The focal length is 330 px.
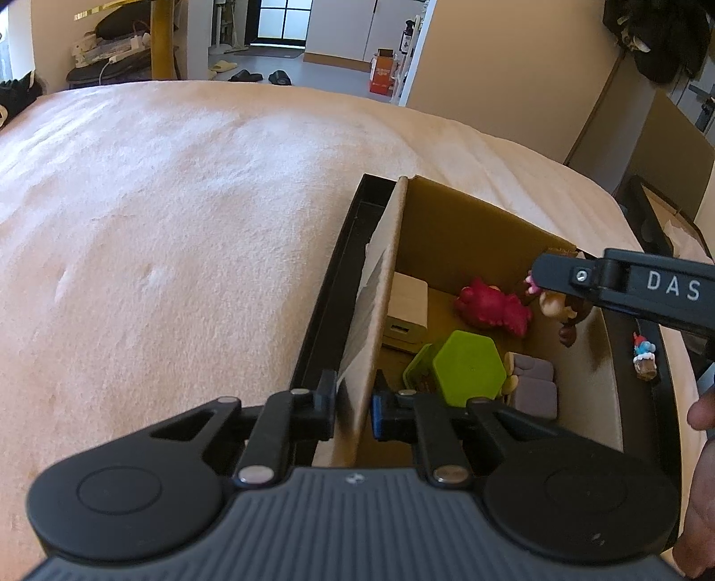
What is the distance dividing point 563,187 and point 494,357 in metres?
0.516

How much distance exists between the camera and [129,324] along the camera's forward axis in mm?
216

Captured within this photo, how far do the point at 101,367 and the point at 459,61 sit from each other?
160.3 centimetres

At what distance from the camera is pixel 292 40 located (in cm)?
238.8

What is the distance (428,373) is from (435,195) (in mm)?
117

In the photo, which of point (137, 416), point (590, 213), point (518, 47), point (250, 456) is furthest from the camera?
point (518, 47)

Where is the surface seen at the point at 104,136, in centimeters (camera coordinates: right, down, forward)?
(-41.8, -27.1, 39.2)

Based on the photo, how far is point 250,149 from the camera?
39.9 centimetres

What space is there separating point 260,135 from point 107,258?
283mm

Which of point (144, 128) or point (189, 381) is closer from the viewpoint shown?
point (189, 381)

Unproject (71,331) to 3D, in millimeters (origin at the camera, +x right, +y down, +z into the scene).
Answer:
(-231, 28, 199)

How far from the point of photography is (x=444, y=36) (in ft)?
3.515

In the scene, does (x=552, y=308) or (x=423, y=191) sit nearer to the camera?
(x=552, y=308)

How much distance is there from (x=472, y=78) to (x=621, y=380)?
1459 millimetres

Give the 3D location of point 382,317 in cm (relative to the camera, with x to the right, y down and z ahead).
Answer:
(1.2, 0.8, 14.1)

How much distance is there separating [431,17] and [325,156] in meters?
1.232

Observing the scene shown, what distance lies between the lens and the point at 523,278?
248mm

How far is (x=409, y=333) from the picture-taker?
229mm

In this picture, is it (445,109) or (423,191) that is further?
(445,109)

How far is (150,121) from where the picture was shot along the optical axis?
0.432 m

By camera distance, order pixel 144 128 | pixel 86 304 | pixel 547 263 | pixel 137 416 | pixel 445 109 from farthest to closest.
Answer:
pixel 445 109 > pixel 144 128 > pixel 86 304 > pixel 137 416 > pixel 547 263

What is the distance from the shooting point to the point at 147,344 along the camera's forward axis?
209mm

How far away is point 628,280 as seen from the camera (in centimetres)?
9.8
